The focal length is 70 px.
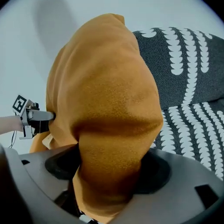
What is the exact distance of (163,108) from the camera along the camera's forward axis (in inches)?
10.54

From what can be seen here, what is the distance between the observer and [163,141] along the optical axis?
0.613 ft

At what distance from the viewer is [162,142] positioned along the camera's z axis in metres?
0.186

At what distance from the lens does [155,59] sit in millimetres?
150

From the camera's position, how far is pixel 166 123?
0.226m

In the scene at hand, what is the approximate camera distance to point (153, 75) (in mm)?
184

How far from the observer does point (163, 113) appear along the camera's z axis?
266 millimetres

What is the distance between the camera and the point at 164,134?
19.9 cm

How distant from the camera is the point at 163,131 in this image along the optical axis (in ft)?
0.679

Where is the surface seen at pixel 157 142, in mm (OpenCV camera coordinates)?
(157, 103, 192)

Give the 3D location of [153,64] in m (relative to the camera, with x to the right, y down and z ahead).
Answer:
(0.129, -0.144, 0.160)
